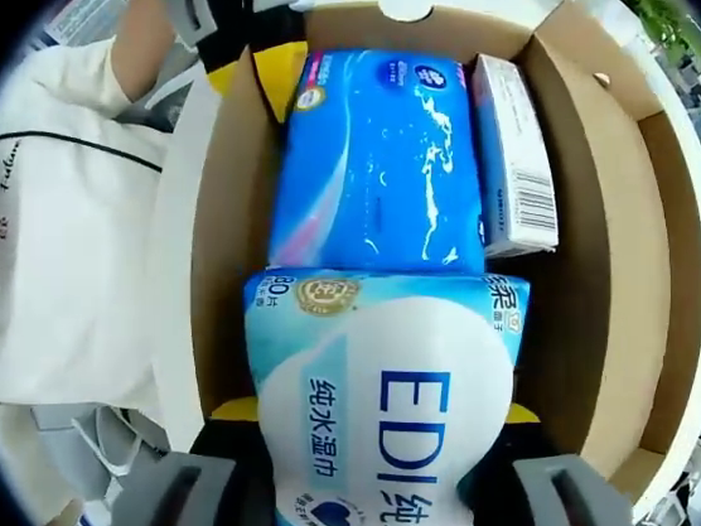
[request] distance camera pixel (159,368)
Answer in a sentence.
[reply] Pixel (159,368) sits about 17.4cm away.
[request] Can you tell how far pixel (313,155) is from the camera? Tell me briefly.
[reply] 11.8cm from the camera.
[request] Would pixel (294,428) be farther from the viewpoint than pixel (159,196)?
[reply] No
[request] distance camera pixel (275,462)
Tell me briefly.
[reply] 6.5cm from the camera.
